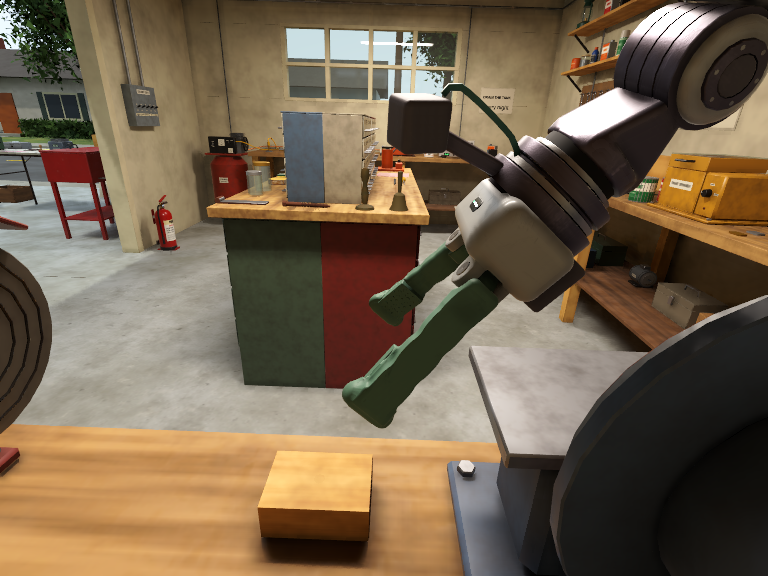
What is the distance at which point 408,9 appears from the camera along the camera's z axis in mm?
4349

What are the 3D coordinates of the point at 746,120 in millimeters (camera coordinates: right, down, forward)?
(1865, -862, 2032)

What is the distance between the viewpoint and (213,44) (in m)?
4.516

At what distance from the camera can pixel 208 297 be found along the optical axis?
2.878 meters

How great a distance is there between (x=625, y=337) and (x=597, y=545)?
2708mm

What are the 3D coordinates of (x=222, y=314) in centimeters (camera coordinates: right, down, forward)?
(-107.7, 17.7, 263.4)

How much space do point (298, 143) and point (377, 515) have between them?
1534mm

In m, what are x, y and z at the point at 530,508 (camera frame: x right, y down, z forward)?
(0.104, 0.156, 0.279)

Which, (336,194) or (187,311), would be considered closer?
(336,194)

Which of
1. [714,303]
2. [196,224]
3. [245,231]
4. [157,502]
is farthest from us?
[196,224]

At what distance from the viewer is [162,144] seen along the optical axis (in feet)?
13.454

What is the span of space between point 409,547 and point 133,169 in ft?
14.017

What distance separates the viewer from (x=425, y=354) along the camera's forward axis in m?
0.201

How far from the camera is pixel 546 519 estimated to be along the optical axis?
270 mm

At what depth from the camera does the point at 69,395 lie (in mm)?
1829

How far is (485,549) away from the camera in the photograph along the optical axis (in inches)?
12.35

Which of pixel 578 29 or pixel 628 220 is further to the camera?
pixel 578 29

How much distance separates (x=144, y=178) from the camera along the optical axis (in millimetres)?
3822

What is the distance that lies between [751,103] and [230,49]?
477.2 cm

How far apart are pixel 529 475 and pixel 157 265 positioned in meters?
3.823

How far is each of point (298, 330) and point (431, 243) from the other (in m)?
2.812

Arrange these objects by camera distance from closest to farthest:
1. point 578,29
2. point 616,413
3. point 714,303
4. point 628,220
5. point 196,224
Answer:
point 616,413
point 714,303
point 628,220
point 578,29
point 196,224

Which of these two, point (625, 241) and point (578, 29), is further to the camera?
point (578, 29)
